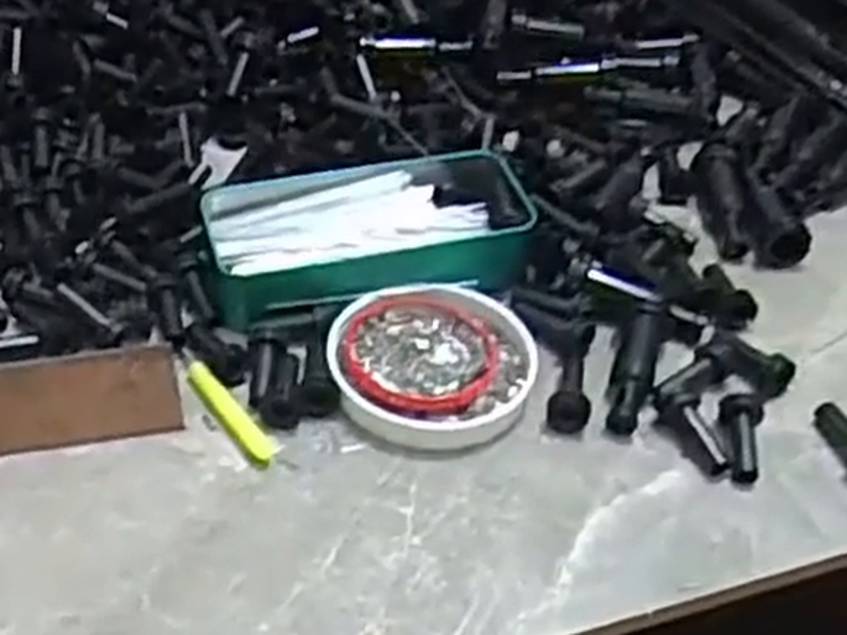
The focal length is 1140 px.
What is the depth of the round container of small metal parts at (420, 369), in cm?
50.3
